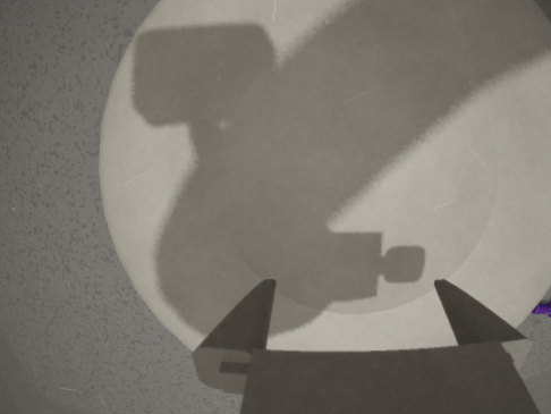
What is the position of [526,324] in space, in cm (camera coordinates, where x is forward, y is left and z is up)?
(18.5, -18.3, -8.7)

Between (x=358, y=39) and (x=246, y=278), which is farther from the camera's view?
(x=246, y=278)

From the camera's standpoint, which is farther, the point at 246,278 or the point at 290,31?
the point at 246,278

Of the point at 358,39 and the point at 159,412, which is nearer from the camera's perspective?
the point at 358,39

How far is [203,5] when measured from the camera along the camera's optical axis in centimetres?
12.7

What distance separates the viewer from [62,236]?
0.189 metres

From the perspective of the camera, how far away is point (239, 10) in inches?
5.17

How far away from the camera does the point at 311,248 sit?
0.570ft

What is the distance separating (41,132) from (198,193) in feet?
0.374

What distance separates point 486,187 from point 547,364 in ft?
0.639

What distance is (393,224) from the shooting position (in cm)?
16.6

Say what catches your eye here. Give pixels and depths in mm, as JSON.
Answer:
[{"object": "bolt", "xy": [550, 309], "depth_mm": 170}, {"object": "plate", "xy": [344, 144], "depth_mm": 156}]

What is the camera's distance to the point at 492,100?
5.48 inches

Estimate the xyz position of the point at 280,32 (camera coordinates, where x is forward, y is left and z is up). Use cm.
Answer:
(13.9, -0.1, 8.0)

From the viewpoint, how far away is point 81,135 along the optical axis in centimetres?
16.8

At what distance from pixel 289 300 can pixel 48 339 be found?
214 millimetres

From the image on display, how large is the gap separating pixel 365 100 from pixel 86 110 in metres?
0.150

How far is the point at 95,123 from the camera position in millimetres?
165
